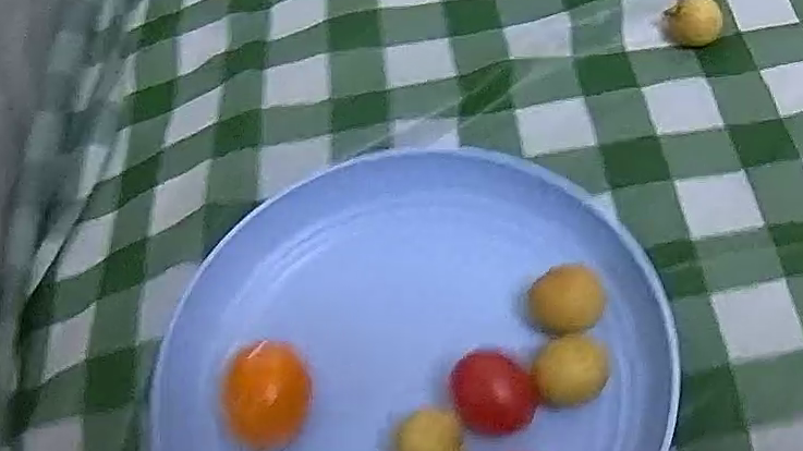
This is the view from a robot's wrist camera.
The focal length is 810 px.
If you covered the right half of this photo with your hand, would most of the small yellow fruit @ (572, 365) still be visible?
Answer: no
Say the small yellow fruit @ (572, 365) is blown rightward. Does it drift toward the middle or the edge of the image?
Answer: the edge
